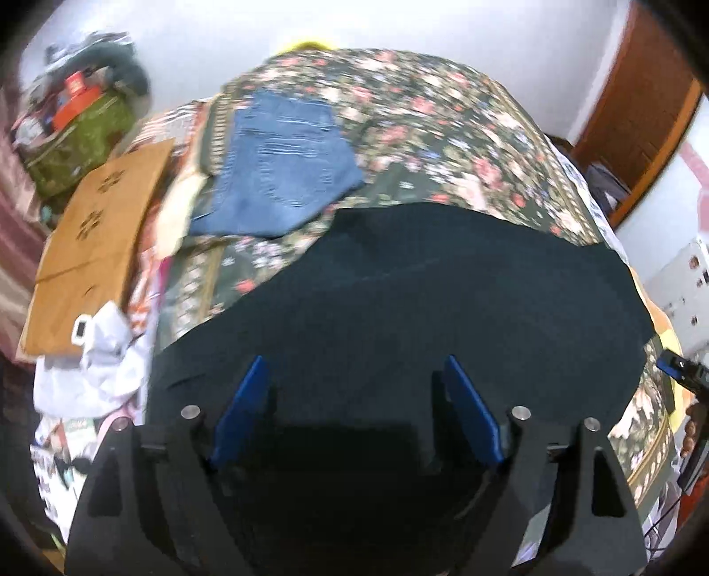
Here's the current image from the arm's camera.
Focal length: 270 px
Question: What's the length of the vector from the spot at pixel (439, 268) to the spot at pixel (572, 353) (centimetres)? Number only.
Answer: 11.3

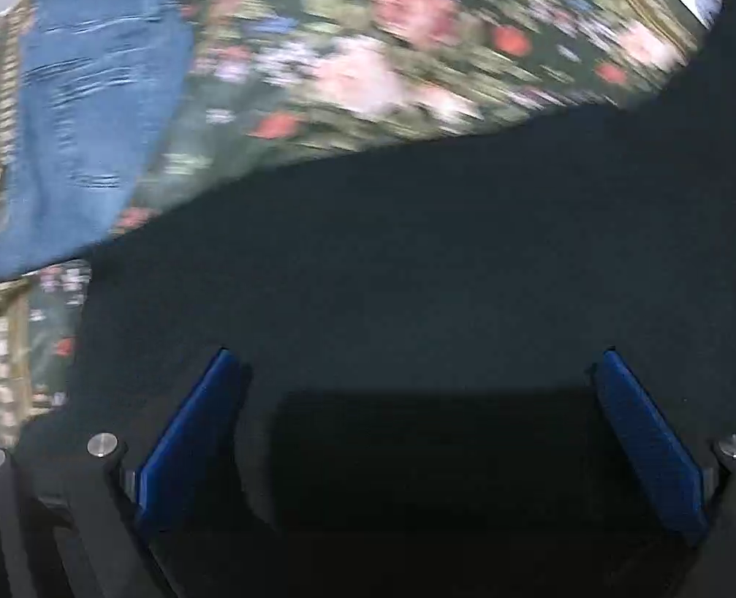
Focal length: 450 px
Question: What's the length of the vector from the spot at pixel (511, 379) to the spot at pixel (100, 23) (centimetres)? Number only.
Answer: 48.7

